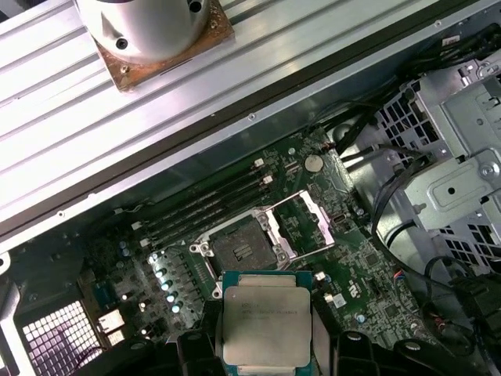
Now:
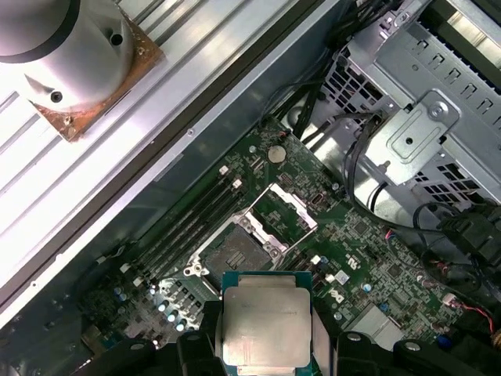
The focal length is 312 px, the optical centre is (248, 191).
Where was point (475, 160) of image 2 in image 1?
out of view
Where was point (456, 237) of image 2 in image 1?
[465, 298]
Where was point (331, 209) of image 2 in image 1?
[349, 232]
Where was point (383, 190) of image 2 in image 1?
[405, 230]
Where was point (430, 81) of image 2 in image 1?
[490, 139]
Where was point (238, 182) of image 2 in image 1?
[269, 178]
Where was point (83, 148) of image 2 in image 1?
[130, 100]
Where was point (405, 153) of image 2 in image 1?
[444, 201]
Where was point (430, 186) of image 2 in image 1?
[452, 241]
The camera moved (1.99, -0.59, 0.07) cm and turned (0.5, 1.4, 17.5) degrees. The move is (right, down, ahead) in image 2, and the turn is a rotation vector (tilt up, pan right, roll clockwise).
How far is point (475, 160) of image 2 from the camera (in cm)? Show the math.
In image 1: out of view, so can't triangulate
Estimated depth ≈ 26.4 cm
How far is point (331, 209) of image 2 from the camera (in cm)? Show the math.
In image 1: (349, 232)
Lens distortion: small
Without the rotation = (349, 232) rotated by (-0.5, -1.4, -17.5) degrees = (349, 203)
Disparity in x = 349 − 331 = 18 px
Pixels from centre = 349 − 248 = 101 px
Depth = (focal length × move right − pixels from centre × move ahead) / disparity = (312 × 1.99 − 101 × 0.07) / 18 = (620.88 − 7.07) / 18 = 613.81 / 18 = 34.1 cm
